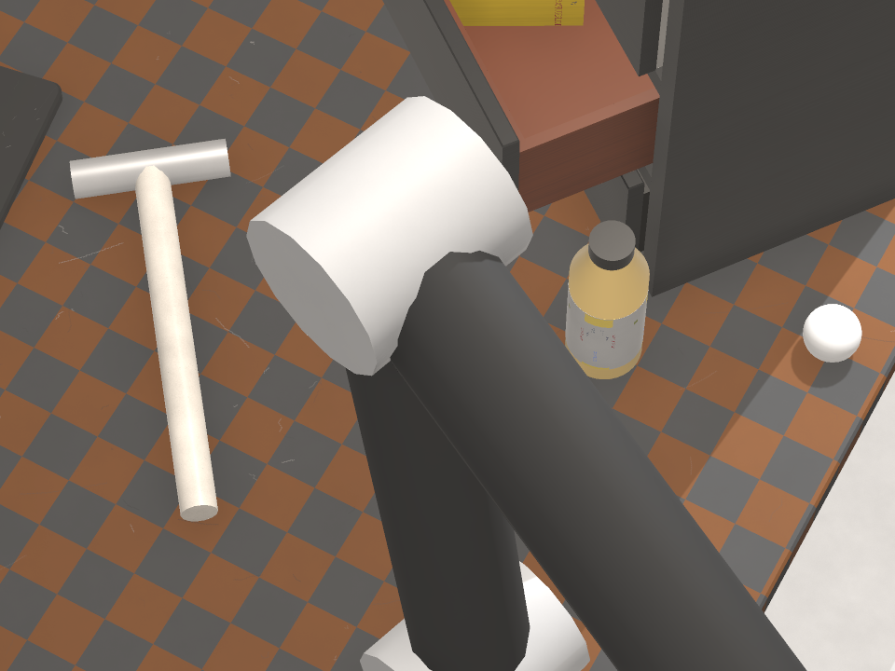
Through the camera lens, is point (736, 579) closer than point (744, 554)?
Yes

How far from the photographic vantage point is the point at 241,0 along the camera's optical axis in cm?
228.6

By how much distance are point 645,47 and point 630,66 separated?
0.170m

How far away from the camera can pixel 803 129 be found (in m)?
2.052

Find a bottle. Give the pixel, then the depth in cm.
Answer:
[607,302], 204.7 cm

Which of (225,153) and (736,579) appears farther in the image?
(225,153)

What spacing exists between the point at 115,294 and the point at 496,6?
336 mm

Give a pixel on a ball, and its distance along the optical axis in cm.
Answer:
(832, 333), 211.4 cm

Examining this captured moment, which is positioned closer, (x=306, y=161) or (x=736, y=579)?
(x=736, y=579)

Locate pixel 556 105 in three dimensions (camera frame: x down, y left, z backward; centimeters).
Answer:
(-15.2, -7.2, -208.0)

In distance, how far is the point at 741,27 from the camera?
6.237 feet

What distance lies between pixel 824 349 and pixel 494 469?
0.660 meters

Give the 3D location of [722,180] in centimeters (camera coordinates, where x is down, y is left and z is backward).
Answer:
(-10.2, -18.1, -206.5)

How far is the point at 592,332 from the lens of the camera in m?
2.084

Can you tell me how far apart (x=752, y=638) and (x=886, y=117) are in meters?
0.688

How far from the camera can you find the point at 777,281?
7.137 ft

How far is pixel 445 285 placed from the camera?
4.939 feet

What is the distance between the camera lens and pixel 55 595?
207.0 centimetres

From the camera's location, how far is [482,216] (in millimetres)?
1516
